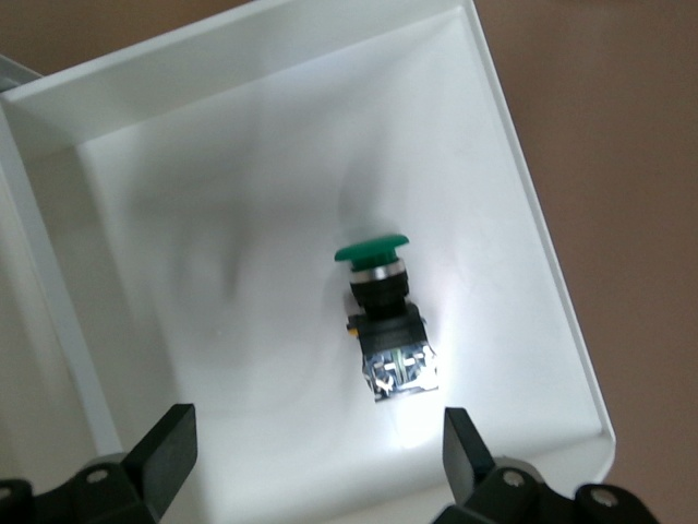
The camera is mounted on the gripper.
How far is the point at (376, 437) from me, looking through this camera? around 249 millimeters
How far is the point at (519, 379) from me, looking through this camera? around 251 millimeters
How far is the button at (386, 322) from me, looking through this camera? around 209 millimeters
